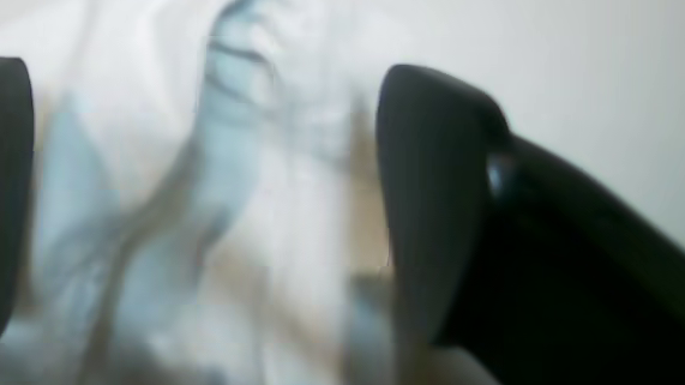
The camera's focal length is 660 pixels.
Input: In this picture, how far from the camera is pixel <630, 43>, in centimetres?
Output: Pixel <630, 43> sits about 18 centimetres away.
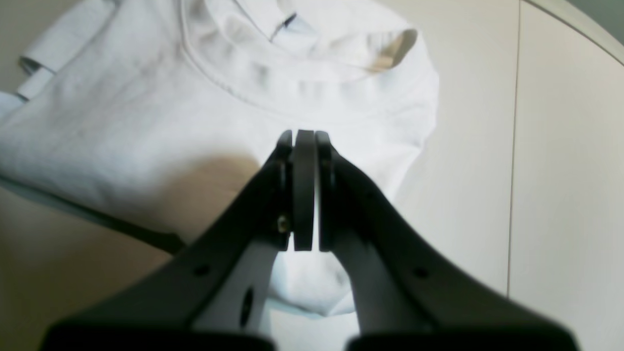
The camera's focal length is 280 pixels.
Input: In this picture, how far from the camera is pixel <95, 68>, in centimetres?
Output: Pixel <95, 68> sits about 18 centimetres away.
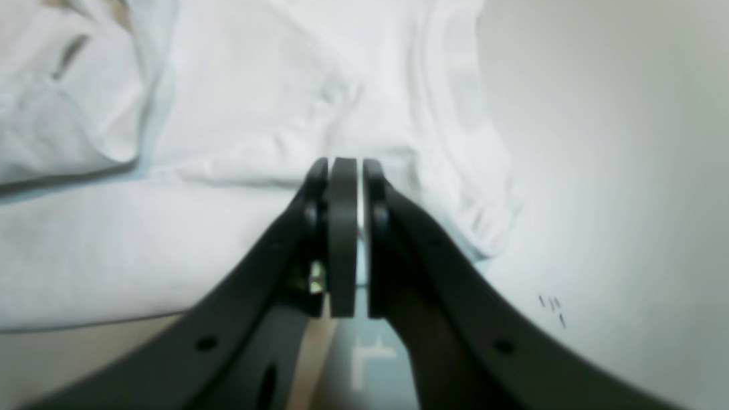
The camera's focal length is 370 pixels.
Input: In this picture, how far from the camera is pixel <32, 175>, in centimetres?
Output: Pixel <32, 175> sits about 19 centimetres away.
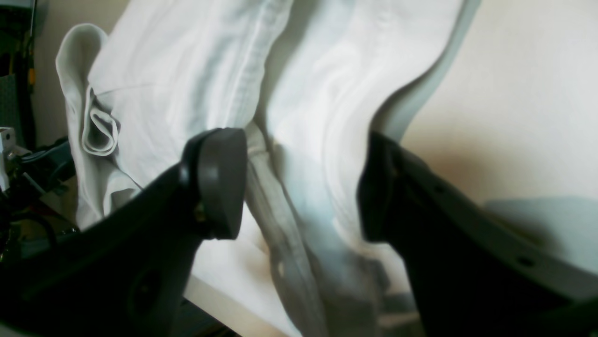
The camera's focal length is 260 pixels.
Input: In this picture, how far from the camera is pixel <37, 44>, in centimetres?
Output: Pixel <37, 44> sits about 58 centimetres away.
